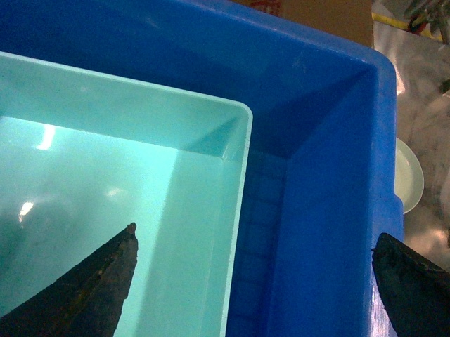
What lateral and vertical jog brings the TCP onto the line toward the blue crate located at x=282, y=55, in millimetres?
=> right 30, then up 41
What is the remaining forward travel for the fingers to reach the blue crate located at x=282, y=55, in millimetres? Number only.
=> 160
